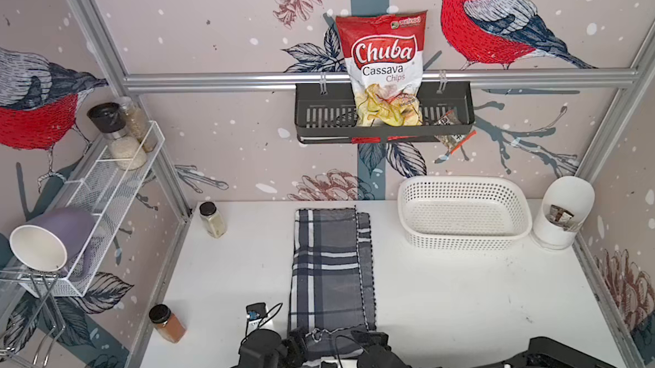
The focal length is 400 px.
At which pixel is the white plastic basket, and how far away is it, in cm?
(434, 213), 121.0 cm
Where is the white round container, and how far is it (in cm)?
(565, 204), 106.8 cm
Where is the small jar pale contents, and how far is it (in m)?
(214, 225), 1.130 m
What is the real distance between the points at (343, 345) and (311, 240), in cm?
33.7
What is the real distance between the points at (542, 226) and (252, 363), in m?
0.822
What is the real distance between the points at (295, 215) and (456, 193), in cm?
49.4
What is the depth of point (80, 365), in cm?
83.7
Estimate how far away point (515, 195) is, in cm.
117.4
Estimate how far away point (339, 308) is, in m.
1.007
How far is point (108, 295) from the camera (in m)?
0.927
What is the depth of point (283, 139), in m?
1.118
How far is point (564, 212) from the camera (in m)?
1.067
